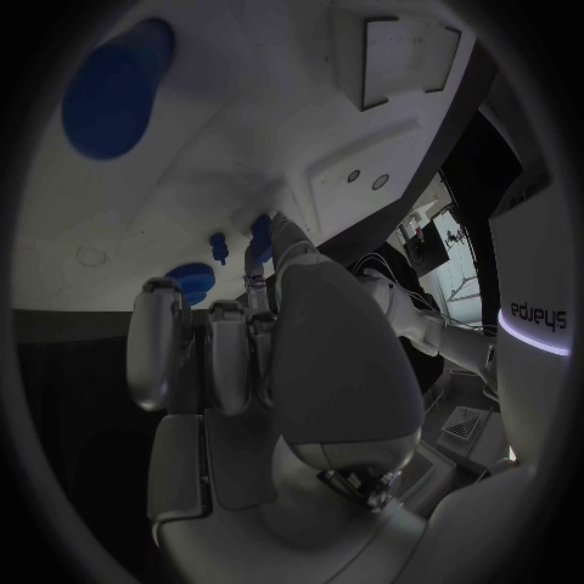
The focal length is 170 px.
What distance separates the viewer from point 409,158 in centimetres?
13.0

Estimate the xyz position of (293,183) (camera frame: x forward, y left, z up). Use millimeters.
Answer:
(118, -4, 68)

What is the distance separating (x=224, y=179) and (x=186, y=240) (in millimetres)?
55

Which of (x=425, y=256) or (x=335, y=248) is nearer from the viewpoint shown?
(x=335, y=248)

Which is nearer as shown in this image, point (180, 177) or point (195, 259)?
point (180, 177)

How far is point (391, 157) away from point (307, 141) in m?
0.10

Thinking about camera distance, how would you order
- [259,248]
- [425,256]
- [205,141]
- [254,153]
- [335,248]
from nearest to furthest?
[205,141]
[254,153]
[259,248]
[335,248]
[425,256]

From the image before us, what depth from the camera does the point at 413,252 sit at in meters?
1.33

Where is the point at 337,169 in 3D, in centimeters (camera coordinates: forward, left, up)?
(11.3, -3.9, 7.8)

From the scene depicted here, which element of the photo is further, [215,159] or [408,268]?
[408,268]

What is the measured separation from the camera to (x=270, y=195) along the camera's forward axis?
0.366ft

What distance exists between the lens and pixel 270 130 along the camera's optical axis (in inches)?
2.89

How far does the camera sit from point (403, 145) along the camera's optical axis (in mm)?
108

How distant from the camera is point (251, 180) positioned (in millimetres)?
99

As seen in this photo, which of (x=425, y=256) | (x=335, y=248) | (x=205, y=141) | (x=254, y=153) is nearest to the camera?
(x=205, y=141)

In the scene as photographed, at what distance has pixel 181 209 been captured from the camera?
89 millimetres

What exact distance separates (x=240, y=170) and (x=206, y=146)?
27 mm

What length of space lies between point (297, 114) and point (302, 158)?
0.03m

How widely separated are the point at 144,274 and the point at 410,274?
5.603 ft

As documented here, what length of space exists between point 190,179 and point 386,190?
8.56 inches

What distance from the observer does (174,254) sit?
12.0 cm

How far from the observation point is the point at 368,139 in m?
0.10

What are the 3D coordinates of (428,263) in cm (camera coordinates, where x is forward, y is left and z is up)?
(119.0, -131.7, 21.1)
